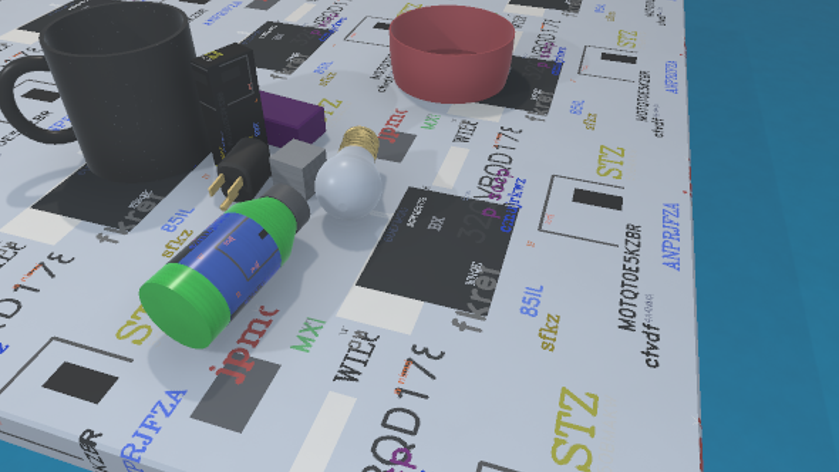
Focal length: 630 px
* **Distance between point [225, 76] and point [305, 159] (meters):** 0.07
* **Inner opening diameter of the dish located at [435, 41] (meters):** 0.10
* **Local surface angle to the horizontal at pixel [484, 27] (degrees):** 88
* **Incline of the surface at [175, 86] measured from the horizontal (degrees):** 90
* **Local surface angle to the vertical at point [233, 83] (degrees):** 0
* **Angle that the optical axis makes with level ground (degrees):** 41
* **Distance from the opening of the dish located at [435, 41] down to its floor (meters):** 0.04
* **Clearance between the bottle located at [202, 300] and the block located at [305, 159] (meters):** 0.03
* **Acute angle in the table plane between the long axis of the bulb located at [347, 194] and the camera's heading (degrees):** 4
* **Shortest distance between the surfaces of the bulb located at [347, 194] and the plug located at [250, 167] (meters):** 0.04
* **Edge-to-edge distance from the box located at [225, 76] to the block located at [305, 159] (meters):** 0.03
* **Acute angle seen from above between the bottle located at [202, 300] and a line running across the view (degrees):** 65
